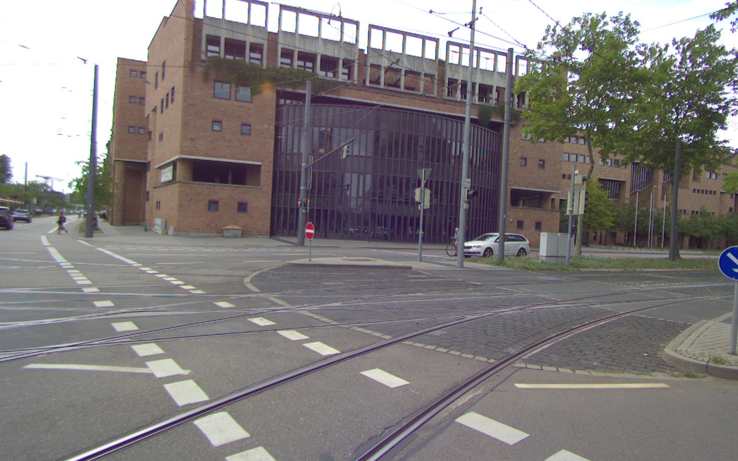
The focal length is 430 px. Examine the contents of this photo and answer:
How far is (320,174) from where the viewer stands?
37892 millimetres

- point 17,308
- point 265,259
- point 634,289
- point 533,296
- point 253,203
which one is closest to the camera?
point 17,308

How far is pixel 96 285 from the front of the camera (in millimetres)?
9206

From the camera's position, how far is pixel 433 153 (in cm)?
4005

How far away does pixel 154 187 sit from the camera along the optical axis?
43822mm

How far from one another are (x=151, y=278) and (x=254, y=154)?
28.7 meters

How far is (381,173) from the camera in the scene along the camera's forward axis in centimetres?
3864

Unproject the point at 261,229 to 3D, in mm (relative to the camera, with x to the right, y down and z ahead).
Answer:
(-9577, -66, 38100)

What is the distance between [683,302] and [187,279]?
39.9 feet

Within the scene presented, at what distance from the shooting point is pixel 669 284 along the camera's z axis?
570 inches

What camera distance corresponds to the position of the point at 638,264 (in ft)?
74.8

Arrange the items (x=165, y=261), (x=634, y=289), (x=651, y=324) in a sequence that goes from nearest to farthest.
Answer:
(x=651, y=324) < (x=634, y=289) < (x=165, y=261)

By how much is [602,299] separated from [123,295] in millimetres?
10714

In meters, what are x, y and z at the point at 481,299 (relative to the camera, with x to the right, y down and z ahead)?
(2.52, 1.47, 9.60)

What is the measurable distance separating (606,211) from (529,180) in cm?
2114

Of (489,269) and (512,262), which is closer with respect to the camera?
(489,269)

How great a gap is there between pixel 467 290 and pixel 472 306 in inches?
84.2

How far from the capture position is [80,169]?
37206 millimetres

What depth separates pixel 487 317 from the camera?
300 inches

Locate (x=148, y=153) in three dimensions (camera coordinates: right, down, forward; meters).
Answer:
(-24.97, -8.38, 48.49)

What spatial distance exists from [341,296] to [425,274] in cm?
556

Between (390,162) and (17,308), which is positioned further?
(390,162)
